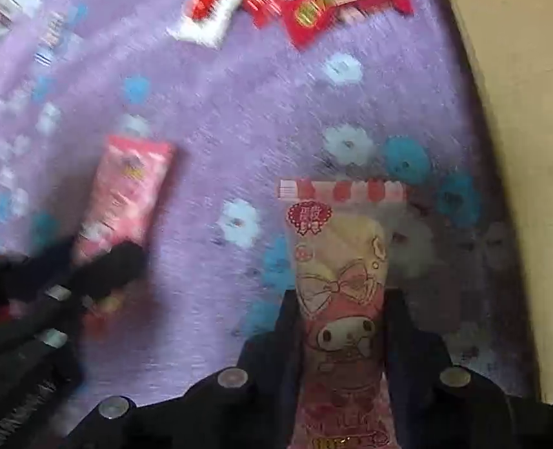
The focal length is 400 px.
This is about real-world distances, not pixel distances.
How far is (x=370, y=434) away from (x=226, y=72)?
0.18 metres

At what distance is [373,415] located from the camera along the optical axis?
10.4cm

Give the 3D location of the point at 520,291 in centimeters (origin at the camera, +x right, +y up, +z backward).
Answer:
(8.5, -2.6, -12.0)

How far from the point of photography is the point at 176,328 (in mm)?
169

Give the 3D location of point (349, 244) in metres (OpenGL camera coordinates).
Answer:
(0.021, -0.006, -0.112)

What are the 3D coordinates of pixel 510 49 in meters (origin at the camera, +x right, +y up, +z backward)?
(0.101, 0.077, -0.140)

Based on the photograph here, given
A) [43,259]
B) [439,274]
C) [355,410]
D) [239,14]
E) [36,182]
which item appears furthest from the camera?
[36,182]

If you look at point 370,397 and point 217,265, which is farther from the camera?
point 217,265

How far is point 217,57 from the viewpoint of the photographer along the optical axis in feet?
0.67

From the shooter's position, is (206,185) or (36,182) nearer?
(206,185)

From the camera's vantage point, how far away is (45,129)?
24.9cm

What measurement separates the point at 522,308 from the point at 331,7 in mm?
159

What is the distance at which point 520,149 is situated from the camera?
130 millimetres

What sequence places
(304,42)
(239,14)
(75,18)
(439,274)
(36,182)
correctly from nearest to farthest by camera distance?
(439,274) < (304,42) < (239,14) < (36,182) < (75,18)

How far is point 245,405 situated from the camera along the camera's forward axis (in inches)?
3.02

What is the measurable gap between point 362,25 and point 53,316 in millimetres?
183

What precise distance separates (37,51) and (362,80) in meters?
0.31

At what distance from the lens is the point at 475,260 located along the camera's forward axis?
0.13 metres

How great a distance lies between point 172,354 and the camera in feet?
0.55

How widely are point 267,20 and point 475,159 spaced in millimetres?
133

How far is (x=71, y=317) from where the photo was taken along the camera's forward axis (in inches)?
4.89

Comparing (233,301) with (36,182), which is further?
(36,182)

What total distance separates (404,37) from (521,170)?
0.276 feet
